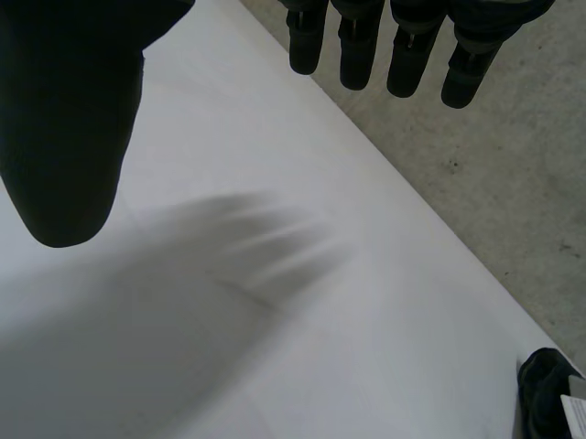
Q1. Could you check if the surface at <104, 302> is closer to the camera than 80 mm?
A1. No

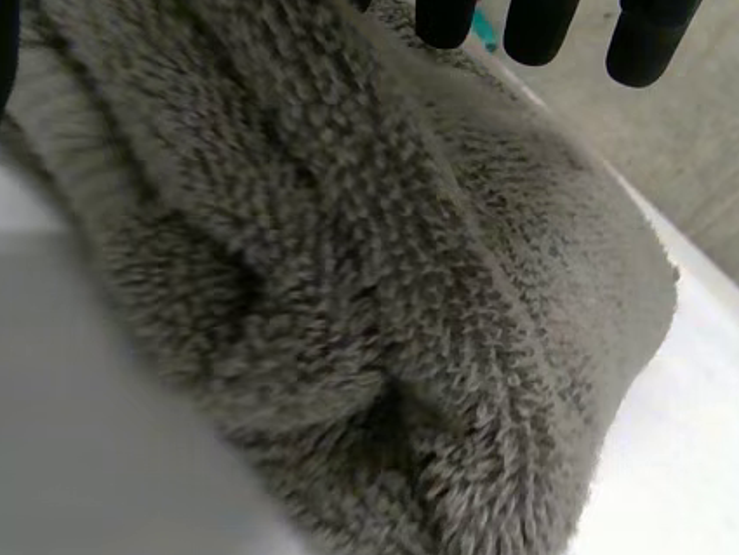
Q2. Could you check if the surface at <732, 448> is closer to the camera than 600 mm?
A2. Yes

